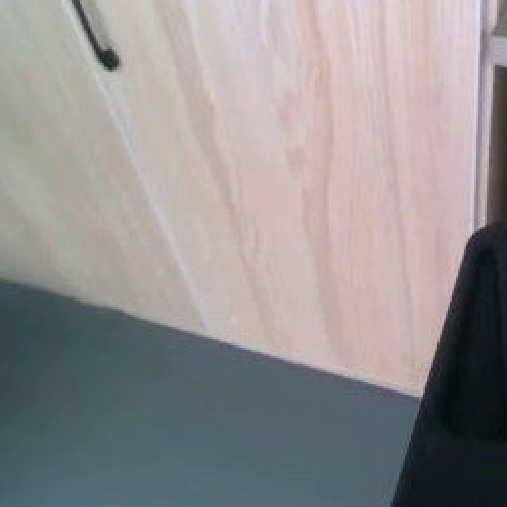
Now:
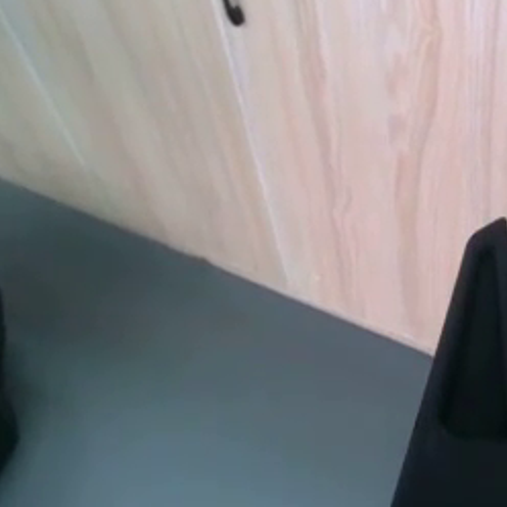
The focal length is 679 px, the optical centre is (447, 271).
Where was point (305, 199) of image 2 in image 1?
[212, 240]
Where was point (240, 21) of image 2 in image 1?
[114, 65]
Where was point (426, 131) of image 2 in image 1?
[327, 163]
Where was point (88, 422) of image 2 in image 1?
[1, 501]
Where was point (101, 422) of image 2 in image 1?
[15, 500]
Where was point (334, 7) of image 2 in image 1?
[212, 42]
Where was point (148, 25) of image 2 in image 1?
[14, 73]
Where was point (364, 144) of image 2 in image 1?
[266, 180]
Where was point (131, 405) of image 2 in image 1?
[48, 477]
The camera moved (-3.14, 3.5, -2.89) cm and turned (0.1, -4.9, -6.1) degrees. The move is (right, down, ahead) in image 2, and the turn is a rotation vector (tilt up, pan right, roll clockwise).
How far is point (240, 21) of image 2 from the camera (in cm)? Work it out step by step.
In image 1: (114, 65)
Lens distortion: small
Without the rotation = (114, 65) rotated by (-0.1, 4.9, 6.1) degrees = (206, 44)
Disparity in x = 206 - 240 = -34 px
Pixels from centre = 206 - 447 = -241 px
Depth = (focal length * move right - pixels from centre * move ahead) / disparity = (679 * (-3.14) - (-241) * (-2.89)) / (-34) = (-2132.06 - 696.49) / (-34) = -2828.55 / (-34) = 83.2 cm
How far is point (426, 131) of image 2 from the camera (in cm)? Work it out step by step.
In image 1: (327, 163)
Lens distortion: small
Without the rotation = (327, 163) rotated by (-0.1, 4.9, 6.1) degrees = (398, 156)
Disparity in x = 398 - 426 = -28 px
Pixels from centre = 398 - 447 = -49 px
Depth = (focal length * move right - pixels from centre * move ahead) / disparity = (679 * (-3.14) - (-49) * (-2.89)) / (-28) = (-2132.06 - 141.61) / (-28) = -2273.67 / (-28) = 81.2 cm
